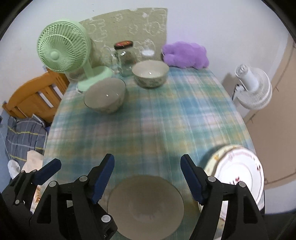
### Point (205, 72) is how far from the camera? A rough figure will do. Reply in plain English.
Measured from the camera, point (205, 72) is 44 centimeters away.

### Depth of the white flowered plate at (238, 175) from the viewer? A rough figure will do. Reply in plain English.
The white flowered plate at (238, 175) has a depth from the camera of 19 centimeters.

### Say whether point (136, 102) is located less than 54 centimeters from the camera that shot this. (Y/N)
Y

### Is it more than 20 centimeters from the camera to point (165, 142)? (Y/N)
Y

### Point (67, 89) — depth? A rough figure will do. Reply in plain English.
Measured from the camera, point (67, 89) is 43 centimeters away.

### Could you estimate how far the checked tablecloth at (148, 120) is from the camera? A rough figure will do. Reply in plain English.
Seen from the camera, the checked tablecloth at (148, 120) lies at a depth of 32 centimeters.

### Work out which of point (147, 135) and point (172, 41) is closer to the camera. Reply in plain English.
Comparing point (147, 135) and point (172, 41), the smaller distance from the camera belongs to point (147, 135).

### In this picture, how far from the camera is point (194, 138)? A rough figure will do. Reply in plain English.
From where the picture was taken, point (194, 138) is about 28 centimeters away.

